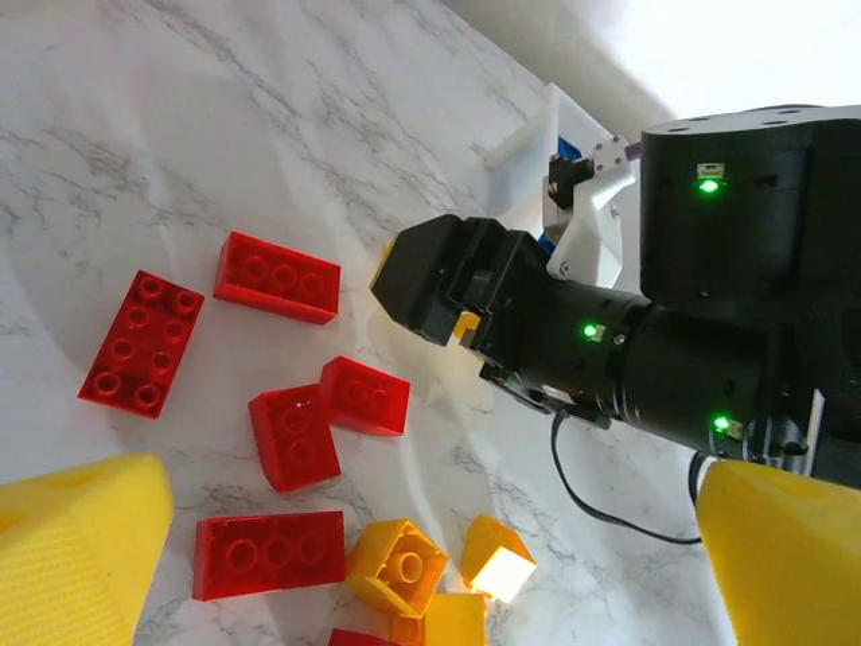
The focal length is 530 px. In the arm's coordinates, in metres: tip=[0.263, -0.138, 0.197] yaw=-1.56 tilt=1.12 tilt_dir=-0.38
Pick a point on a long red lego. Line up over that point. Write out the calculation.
Long red lego: pixel (136, 364)
Spot straight below the gripper: (173, 537)
Offset right in the picture ≈ -0.033 m
Offset up in the picture ≈ 0.066 m
Picture right, in the arm's axes = (cos(yaw), sin(yaw)) = (cos(-1.56), sin(-1.56)) = (0.011, -1.000)
Picture up, in the arm's axes = (-sin(yaw), cos(yaw)) = (1.000, 0.011)
Move = offset right × picture right + offset up × picture up = -0.033 × (0.011, -1.000) + 0.066 × (1.000, 0.011) = (0.066, 0.034) m
New position = tip + move = (0.263, -0.138) + (0.066, 0.034) = (0.329, -0.104) m
Length of the move = √(0.066² + 0.034²) = 0.074 m
Lined up already (within 0.02 m)? 0.074 ≥ 0.02, so no
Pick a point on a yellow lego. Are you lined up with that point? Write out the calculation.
Yellow lego: pixel (396, 568)
Spot straight below the gripper: (173, 537)
Offset right in the picture ≈ 0.091 m
Offset up in the picture ≈ -0.011 m
Picture right, in the arm's axes = (cos(yaw), sin(yaw)) = (cos(-1.56), sin(-1.56)) = (0.011, -1.000)
Picture up, in the arm's axes = (-sin(yaw), cos(yaw)) = (1.000, 0.011)
Move = offset right × picture right + offset up × picture up = 0.091 × (0.011, -1.000) + (-0.011) × (1.000, 0.011) = (-0.010, -0.091) m
New position = tip + move = (0.263, -0.138) + (-0.010, -0.091) = (0.253, -0.229) m
Length of the move = √((-0.010)² + (-0.091)²) = 0.092 m
Lined up (within 0.02 m)? 0.092 ≥ 0.02, so no
